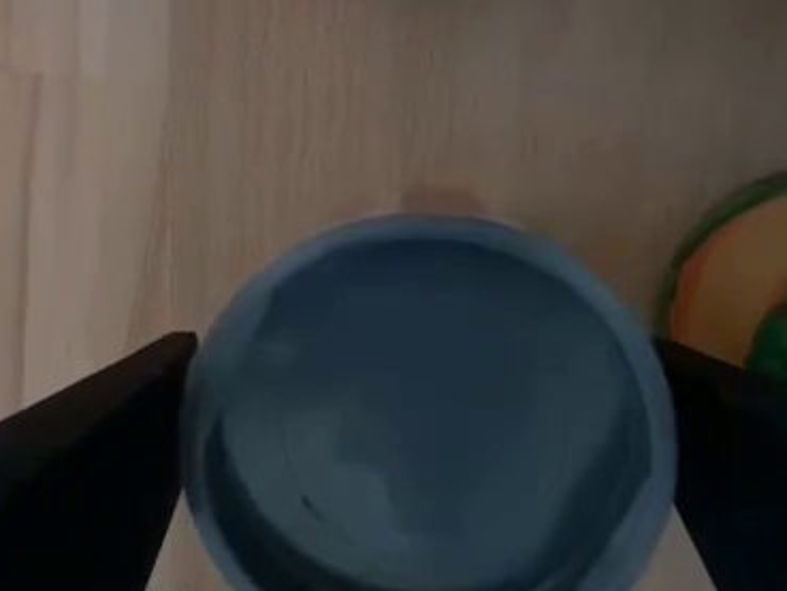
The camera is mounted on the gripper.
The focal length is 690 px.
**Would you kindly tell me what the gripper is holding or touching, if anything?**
It seems to be holding a round, blue-grey dish-like object.

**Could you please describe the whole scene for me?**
A round, blue-grey object with a raised rim sits between two dark gripper fingers, above a pale wooden surface with visible grain. At the right edge, part of a rounded orange and green item can be seen. The lighting is rather dim.

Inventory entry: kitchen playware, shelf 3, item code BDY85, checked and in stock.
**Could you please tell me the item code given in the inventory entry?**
BDY85

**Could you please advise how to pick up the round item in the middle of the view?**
Grip it gently from opposite sides.

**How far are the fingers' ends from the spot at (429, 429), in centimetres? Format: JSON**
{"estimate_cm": 1}

